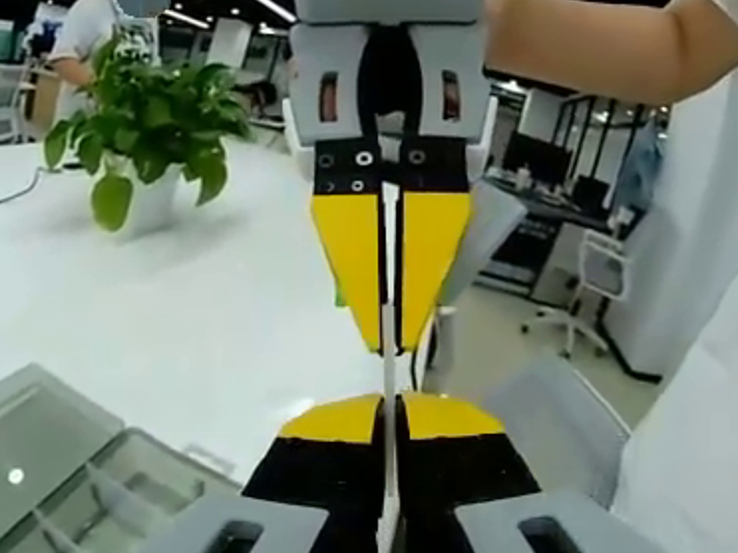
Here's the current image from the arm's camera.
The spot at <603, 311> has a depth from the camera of 8 feet.
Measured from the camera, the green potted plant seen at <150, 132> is 2 feet away.
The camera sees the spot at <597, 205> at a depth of 10 feet.
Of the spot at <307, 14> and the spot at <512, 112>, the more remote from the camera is the spot at <512, 112>.
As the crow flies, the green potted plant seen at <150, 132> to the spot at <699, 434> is 2 feet.
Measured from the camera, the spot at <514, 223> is 4 feet away.
